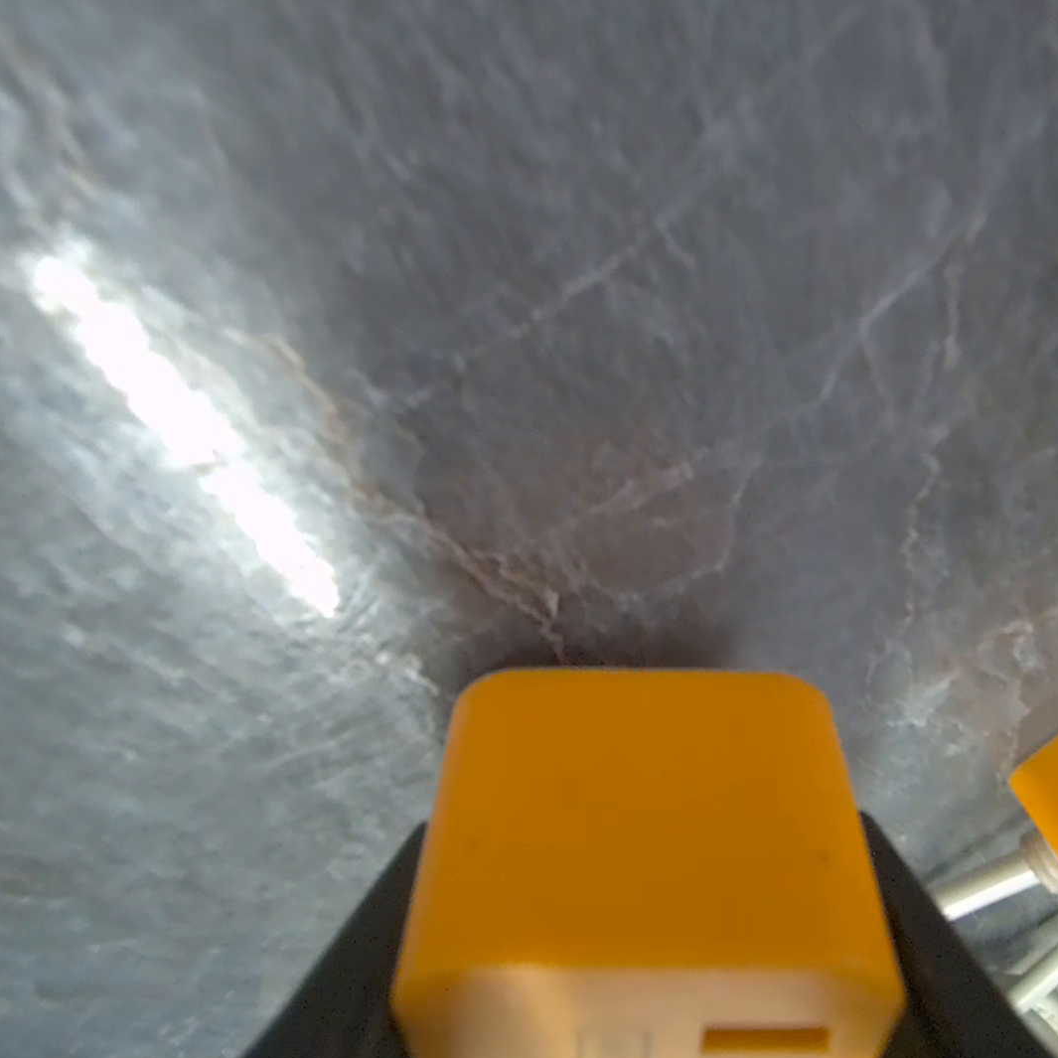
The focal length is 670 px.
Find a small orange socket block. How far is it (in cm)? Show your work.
Location: (648, 928)
Edges: (417, 874), (873, 874)
Size in the image = 873 − 417 = 456 px
Real size ≈ 4.5 cm
Depth = focal length × real size ÷ size in the image = 670 × 4.5 ÷ 456 = 6.6 cm
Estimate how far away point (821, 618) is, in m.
0.098
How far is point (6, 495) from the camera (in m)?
0.060
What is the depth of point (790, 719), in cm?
7.8
